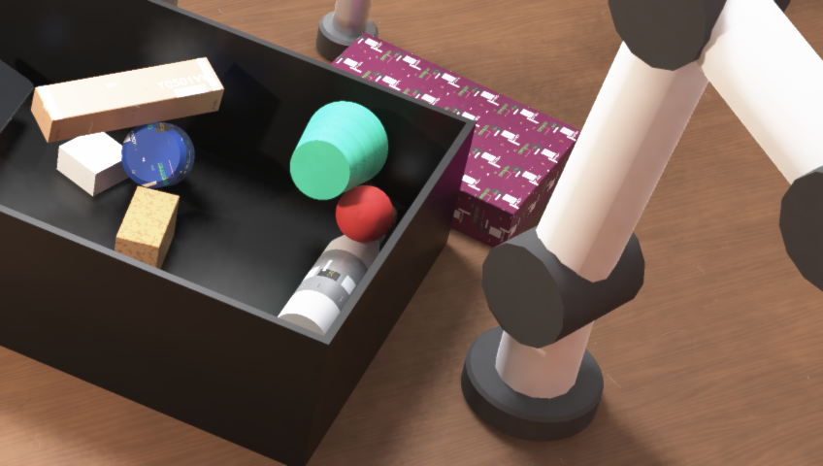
3D distance between the jar at (x=157, y=154) and the block at (x=92, y=162): 0.3 feet
depth reading for the box at (x=148, y=226): 7.8 feet
the jar at (x=157, y=154) distance from viewpoint: 8.0 feet
pixel (x=253, y=235) depth from viewpoint: 8.2 feet
the box at (x=148, y=226) → pixel (x=237, y=394) length: 0.8 feet
